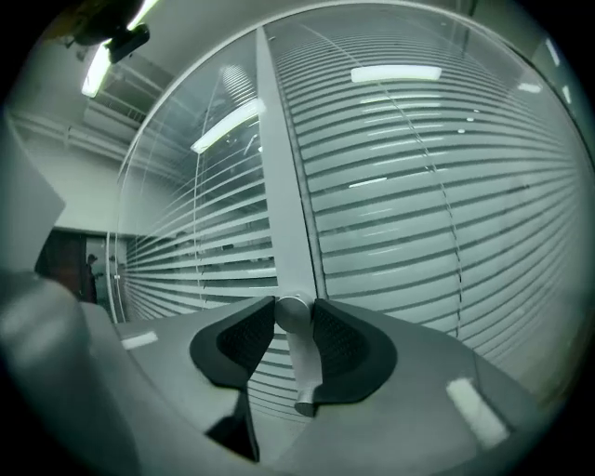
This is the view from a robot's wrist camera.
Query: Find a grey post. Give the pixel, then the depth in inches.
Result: (284, 214), 5.3 inches
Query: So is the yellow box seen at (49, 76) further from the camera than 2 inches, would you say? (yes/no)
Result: I can't answer that: there isn't a yellow box in the photo.
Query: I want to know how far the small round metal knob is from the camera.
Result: 4.4 inches
